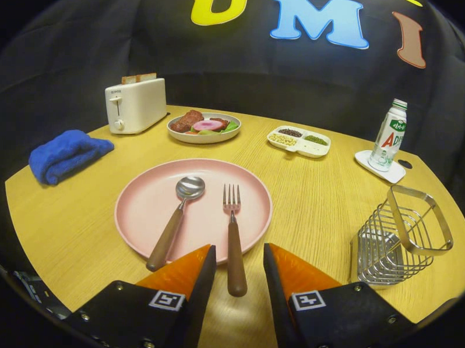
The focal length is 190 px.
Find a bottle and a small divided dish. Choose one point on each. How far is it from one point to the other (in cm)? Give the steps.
Bottle: at (388, 136), depth ~ 35.3 cm
Small divided dish: at (299, 140), depth ~ 50.1 cm
Gap in the image plane ~ 19.5 cm
Depth gap = 50.1 - 35.3 = 14.8 cm
Total distance = sqrt(gap in the image plane**2 + depth gap**2) = sqrt(19.5**2 + 14.8**2) = 24.5 cm
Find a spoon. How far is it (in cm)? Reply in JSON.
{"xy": [174, 223], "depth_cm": 19.8}
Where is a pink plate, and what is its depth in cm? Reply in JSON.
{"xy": [146, 210], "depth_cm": 24.4}
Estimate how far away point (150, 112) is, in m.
0.525
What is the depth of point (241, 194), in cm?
29.7
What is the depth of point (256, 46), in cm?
58.1
